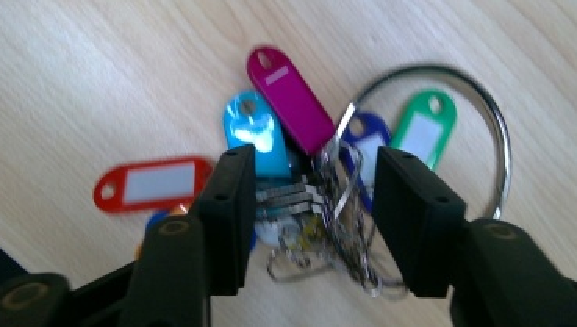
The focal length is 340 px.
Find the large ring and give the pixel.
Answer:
[494, 130]

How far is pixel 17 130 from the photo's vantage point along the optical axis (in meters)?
0.136

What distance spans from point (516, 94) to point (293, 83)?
0.095 m

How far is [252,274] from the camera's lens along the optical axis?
15.0cm

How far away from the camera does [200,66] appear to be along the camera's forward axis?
0.135m

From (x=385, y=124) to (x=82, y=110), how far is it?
0.402ft

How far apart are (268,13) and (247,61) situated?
0.94 inches

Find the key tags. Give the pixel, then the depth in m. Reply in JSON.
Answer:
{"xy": [290, 97], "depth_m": 0.126}

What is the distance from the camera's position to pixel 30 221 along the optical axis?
0.143 m

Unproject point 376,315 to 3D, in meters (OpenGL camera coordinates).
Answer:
(0.040, -0.070, -0.156)

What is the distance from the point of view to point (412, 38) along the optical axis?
136 millimetres

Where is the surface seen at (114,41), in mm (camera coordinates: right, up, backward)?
(-68, 48, -132)

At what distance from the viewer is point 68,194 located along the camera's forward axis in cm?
14.1

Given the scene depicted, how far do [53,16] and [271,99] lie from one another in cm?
9.1

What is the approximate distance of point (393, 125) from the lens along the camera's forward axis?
0.142 m

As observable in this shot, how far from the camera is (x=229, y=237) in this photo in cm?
7.5
